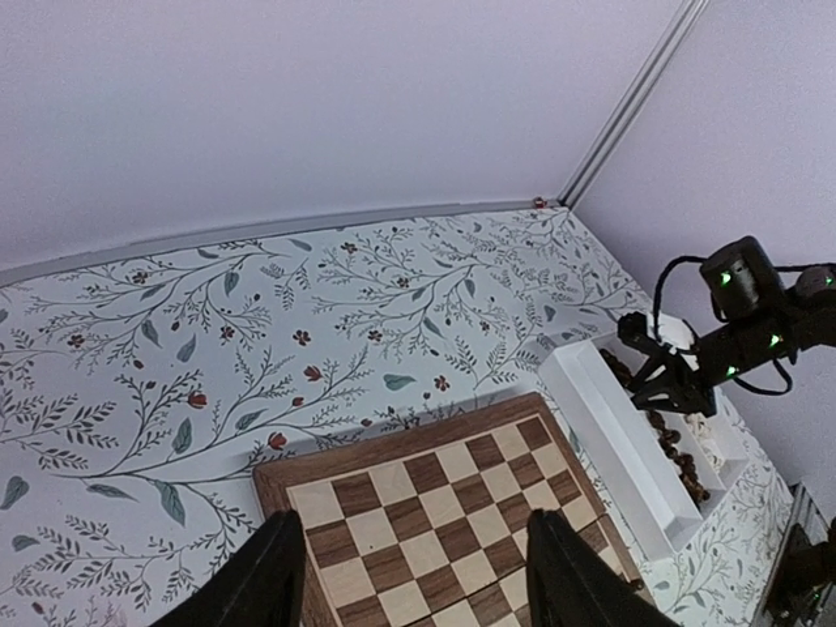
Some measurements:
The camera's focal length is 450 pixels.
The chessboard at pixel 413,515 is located 0.239m from the end effector's fingertips.
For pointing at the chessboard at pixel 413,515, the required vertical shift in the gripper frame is down.
